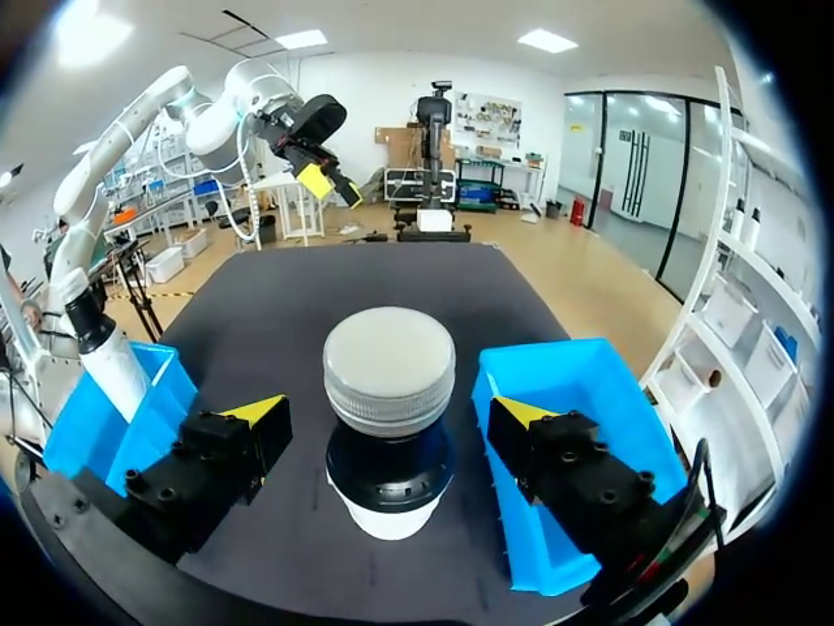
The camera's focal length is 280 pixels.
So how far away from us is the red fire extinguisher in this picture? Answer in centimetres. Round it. The camera is 337cm from the red fire extinguisher.
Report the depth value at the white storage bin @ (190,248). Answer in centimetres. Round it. Roughly 227cm from the viewpoint.
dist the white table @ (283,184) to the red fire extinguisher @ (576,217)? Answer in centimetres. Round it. About 385cm, straight-line.
